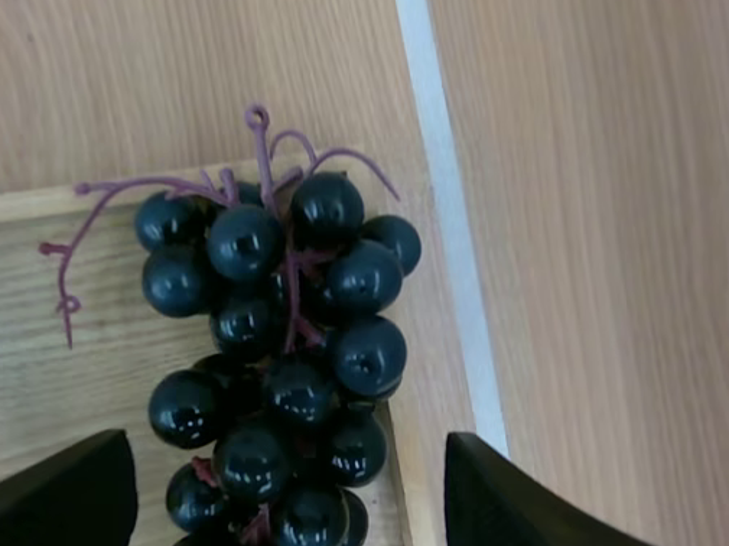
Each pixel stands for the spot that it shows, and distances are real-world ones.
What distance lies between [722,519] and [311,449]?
0.204 metres

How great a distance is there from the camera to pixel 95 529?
0.098m

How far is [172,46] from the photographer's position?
0.196 meters

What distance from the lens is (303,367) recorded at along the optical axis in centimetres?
14.8

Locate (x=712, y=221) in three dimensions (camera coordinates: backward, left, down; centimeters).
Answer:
(-24.1, -14.8, -2.2)

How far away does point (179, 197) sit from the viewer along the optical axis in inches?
6.34

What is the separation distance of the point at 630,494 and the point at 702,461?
3.7 centimetres

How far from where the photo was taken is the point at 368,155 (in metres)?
0.210

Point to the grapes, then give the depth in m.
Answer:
(274, 397), 0.145 m

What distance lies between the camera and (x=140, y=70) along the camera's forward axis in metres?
0.194

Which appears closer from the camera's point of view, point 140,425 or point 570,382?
point 140,425

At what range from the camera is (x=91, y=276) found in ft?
0.594

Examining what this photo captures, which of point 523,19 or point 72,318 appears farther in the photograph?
point 523,19

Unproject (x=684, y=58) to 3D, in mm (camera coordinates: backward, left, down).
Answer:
(-238, -133, -89)

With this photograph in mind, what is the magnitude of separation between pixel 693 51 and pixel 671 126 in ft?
0.108

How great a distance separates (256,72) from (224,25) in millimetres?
19

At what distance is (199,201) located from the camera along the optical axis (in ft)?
0.535

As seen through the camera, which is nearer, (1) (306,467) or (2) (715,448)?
(1) (306,467)
